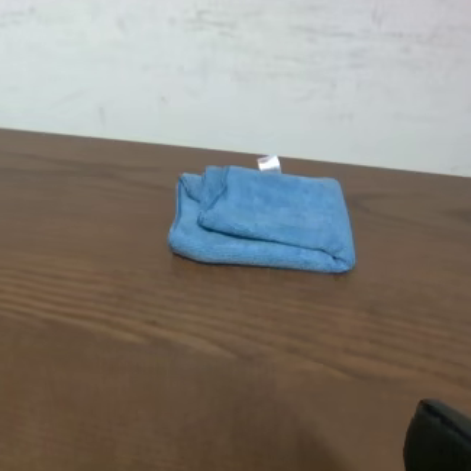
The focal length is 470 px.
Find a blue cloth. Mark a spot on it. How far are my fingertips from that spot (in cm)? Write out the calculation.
Where the fingertips would meet: pixel (183, 420), depth ≈ 9.5 cm
Blue cloth: pixel (260, 218), depth ≈ 41.8 cm
Forward = object depth − fingertip depth = 41.8 − 9.5 = 32.3 cm
Right of the fingertips ≈ 6.5 cm
Down from the fingertips ≈ -6.5 cm
Total distance = √(forward² + right² + down²) = √(32.3² + 6.5² + (-6.5)²) = 33.6 cm
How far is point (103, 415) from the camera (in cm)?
27.9
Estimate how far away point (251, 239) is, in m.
0.41
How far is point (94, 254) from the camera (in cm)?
41.9
